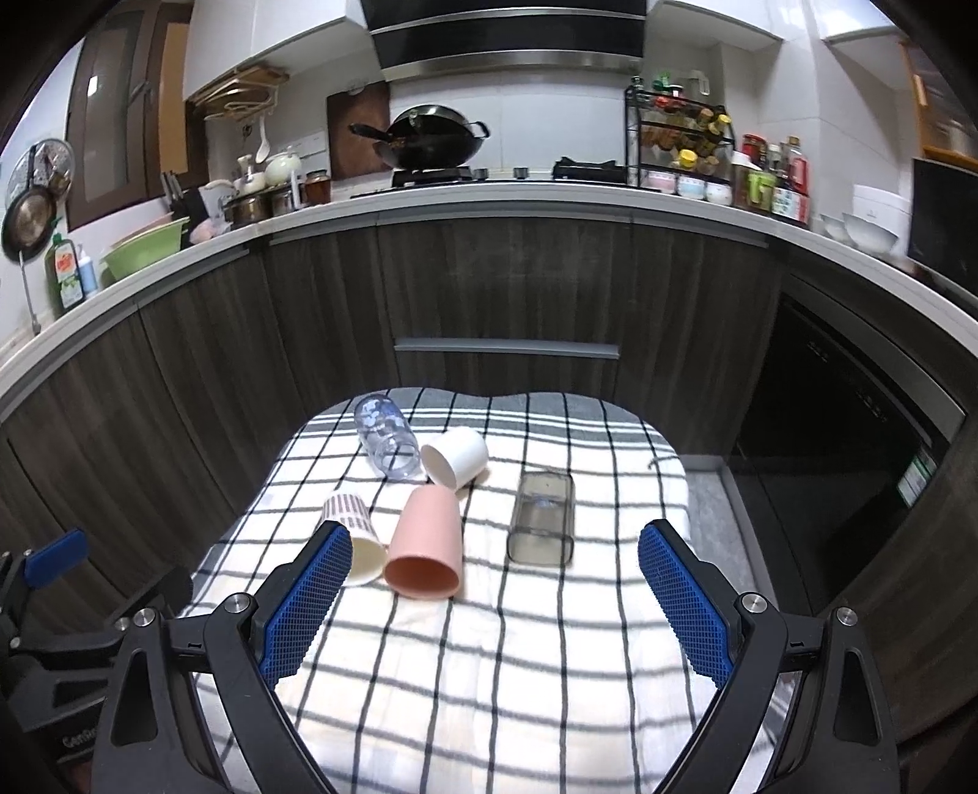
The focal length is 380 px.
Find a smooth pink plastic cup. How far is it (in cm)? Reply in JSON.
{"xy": [425, 544], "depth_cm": 31.5}
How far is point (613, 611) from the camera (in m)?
0.316
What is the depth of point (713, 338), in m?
0.810
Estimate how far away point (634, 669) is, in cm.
26.2
